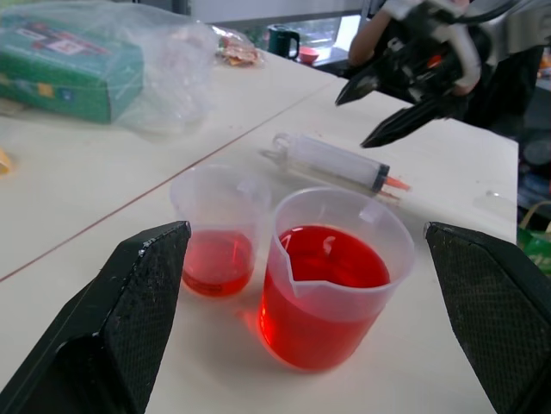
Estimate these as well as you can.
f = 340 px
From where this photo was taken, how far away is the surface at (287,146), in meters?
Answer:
I'd say 0.467 meters.
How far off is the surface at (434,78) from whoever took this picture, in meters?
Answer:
Around 0.300 meters.
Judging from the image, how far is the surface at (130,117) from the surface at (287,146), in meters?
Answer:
The distance is about 0.214 meters.
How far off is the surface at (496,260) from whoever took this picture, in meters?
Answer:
The surface at (496,260) sits about 0.069 meters away.
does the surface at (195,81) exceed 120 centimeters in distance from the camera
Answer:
No
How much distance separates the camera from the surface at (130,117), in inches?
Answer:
The depth is 18.0 inches.
